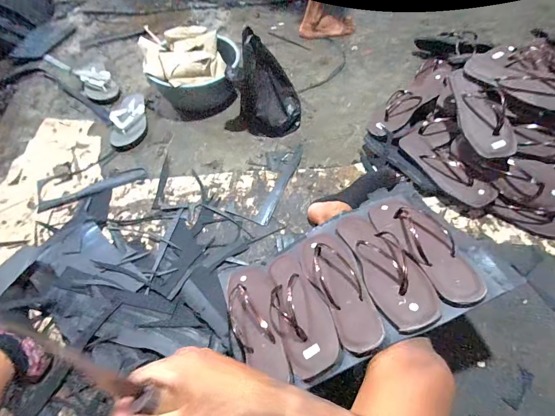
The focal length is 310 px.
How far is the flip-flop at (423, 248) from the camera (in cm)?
56.0
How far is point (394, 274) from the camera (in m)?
0.53
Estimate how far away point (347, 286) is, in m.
0.53
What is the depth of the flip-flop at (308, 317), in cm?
55.0
